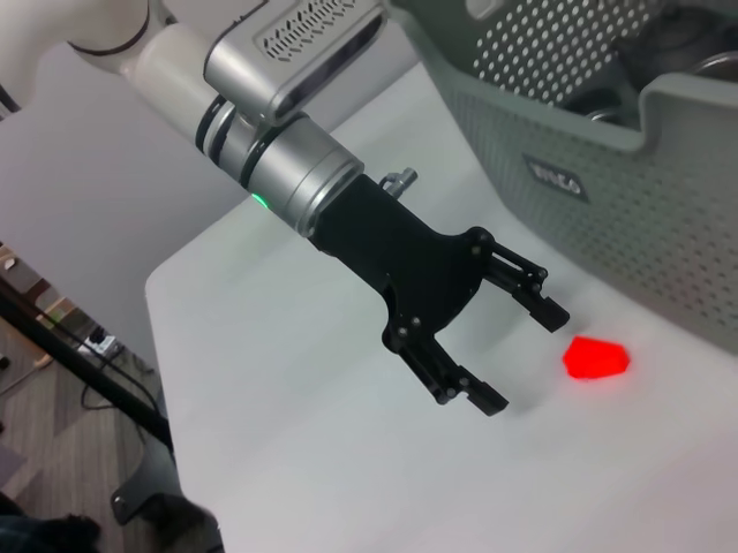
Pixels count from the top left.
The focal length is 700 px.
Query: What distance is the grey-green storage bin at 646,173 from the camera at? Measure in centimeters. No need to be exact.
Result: That's 31 centimeters.
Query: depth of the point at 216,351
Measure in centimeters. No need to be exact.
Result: The point at 216,351 sits about 66 centimeters away.
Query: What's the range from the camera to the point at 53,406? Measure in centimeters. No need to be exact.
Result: Roughly 250 centimeters.
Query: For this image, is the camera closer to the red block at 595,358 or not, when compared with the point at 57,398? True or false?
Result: true
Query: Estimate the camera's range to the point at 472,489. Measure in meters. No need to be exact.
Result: Somewhere near 0.41 meters.
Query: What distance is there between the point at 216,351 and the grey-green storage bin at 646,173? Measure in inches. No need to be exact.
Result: Best guess: 18 inches.
